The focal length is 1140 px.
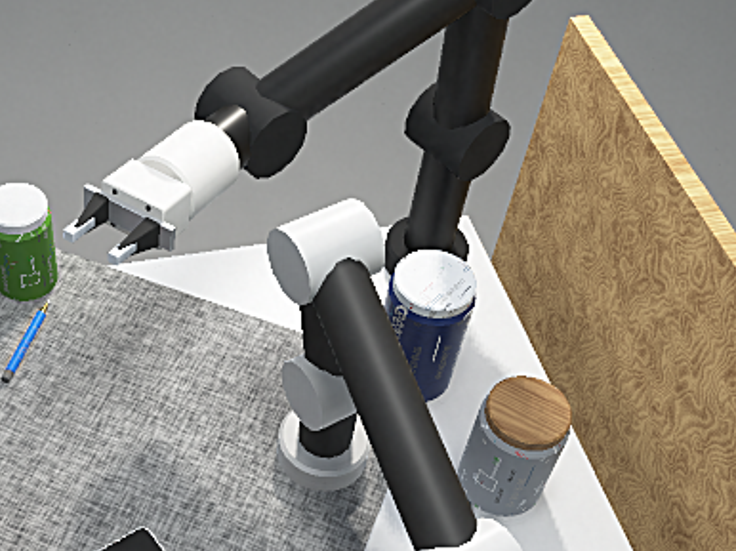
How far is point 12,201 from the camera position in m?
1.175

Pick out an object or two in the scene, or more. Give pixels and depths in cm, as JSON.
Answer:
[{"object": "jar", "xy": [20, 241], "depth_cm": 116.6}]

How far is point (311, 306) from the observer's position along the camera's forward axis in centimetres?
99.5

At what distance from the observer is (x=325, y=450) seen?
43.58 inches

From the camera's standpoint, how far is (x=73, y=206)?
2341 millimetres

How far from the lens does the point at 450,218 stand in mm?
1274

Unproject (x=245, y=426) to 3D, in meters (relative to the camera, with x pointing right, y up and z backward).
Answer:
(-0.126, -0.155, -1.170)

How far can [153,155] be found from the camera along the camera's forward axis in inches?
37.79

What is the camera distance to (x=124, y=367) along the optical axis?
1.200 m

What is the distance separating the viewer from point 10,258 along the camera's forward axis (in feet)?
3.882

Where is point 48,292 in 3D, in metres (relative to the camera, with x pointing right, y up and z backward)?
(-0.354, -0.017, -1.246)

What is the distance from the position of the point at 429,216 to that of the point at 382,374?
0.379 metres
